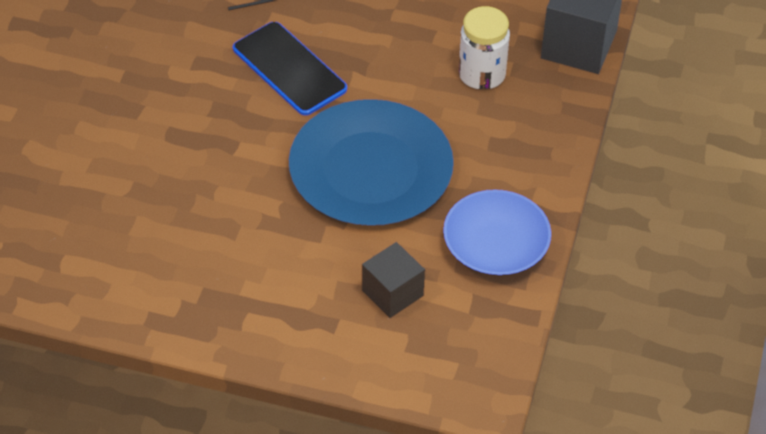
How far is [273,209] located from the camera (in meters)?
2.263

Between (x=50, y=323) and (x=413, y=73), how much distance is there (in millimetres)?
576

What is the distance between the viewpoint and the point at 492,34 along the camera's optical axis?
2.315 metres

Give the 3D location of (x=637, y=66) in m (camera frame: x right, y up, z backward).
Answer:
(0.477, 0.282, -3.529)

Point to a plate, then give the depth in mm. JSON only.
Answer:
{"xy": [370, 162], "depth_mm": 2306}

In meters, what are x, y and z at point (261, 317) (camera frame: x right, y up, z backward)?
(-0.140, -0.116, -2.163)

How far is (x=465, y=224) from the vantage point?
2.241 metres

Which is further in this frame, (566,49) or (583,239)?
(583,239)

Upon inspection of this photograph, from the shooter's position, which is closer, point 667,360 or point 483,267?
point 483,267

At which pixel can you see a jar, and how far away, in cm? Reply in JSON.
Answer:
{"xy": [483, 48], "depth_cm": 232.6}

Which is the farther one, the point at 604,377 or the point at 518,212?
the point at 604,377

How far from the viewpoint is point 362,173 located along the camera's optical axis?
2.295m

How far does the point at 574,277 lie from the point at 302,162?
1034 mm

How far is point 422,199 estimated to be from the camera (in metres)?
2.259

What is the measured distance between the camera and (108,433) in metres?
3.010

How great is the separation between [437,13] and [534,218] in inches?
14.70

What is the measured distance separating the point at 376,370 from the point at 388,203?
236mm

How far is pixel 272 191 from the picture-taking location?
2280mm

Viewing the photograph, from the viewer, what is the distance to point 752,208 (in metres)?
3.319
